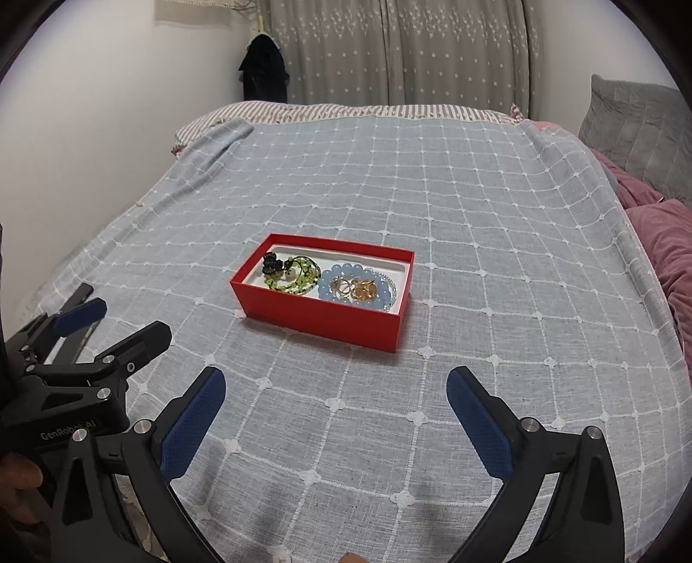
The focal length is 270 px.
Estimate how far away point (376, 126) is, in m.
0.747
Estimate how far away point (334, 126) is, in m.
0.806
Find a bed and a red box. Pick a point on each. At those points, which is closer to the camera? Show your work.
Bed: at (475, 207), depth ≈ 47.5 cm
Red box: at (319, 320), depth ≈ 25.5 cm
Comparison: 25.5 < 47.5
Closer to the camera: red box
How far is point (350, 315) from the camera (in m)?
0.232
